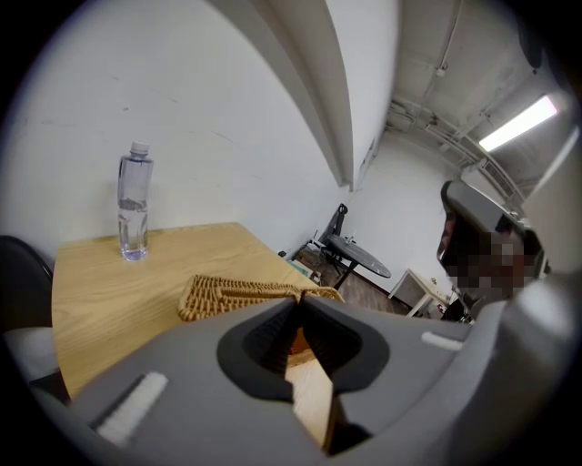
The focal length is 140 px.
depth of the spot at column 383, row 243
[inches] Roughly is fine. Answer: Somewhere near 95 inches.
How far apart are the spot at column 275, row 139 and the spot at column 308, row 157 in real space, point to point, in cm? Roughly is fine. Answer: Approximately 35 centimetres.
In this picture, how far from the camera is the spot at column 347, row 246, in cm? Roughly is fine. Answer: Estimated at 141 centimetres.
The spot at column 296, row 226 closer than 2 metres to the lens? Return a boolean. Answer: true
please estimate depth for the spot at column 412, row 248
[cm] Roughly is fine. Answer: Roughly 220 centimetres from the viewpoint.
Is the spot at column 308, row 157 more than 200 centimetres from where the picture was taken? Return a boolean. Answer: false
